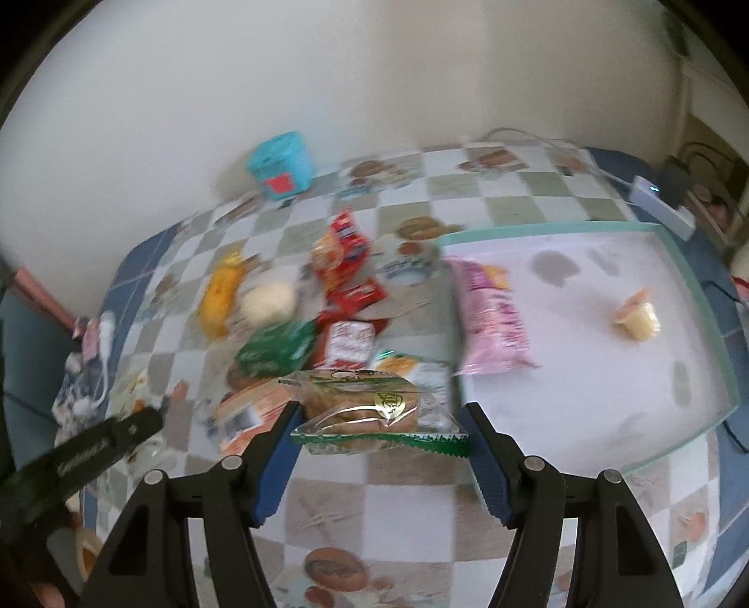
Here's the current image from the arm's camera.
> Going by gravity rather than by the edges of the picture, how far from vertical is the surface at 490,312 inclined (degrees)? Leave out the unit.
79
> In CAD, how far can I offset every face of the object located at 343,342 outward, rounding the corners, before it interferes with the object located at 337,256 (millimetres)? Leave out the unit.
42
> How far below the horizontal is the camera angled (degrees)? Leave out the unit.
53
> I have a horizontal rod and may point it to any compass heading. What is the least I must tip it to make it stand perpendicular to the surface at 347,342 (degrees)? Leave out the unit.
72
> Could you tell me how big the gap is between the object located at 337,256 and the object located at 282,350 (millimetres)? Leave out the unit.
51
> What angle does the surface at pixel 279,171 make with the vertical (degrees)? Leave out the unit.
10
